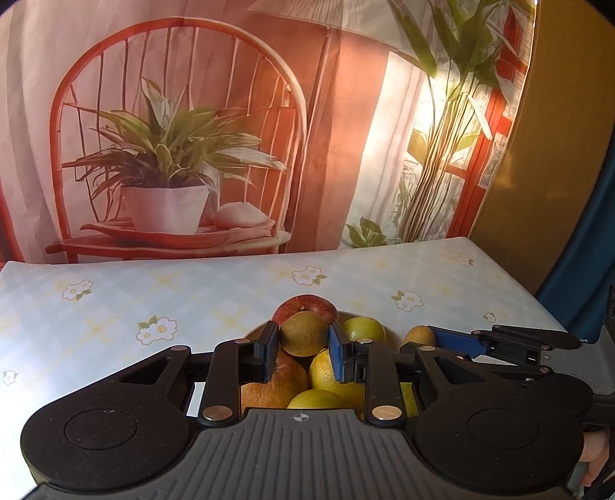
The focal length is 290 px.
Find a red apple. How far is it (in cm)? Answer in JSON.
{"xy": [300, 302], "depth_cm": 24.6}
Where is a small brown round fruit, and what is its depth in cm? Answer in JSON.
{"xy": [421, 334], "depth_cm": 20.8}
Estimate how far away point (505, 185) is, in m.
0.57
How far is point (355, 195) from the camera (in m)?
0.51
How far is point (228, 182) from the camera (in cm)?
41.4
